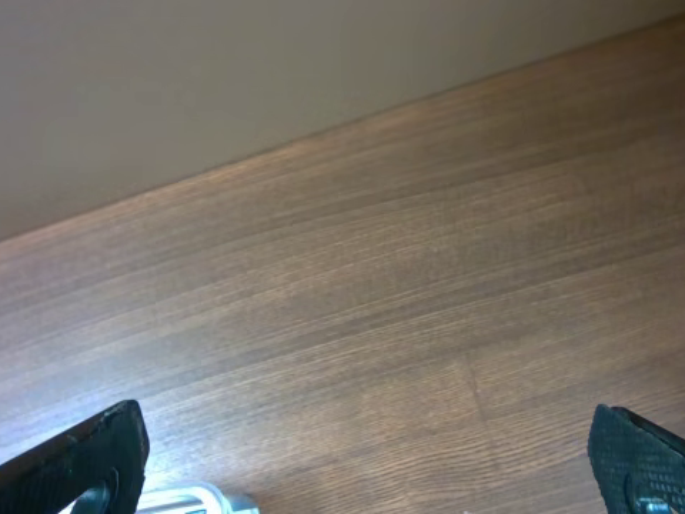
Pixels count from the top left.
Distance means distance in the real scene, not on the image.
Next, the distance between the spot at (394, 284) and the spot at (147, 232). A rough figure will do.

~28 cm

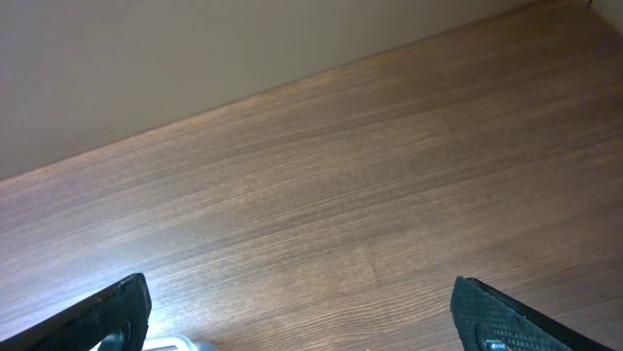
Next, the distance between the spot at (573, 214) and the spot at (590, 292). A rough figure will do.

~9 cm

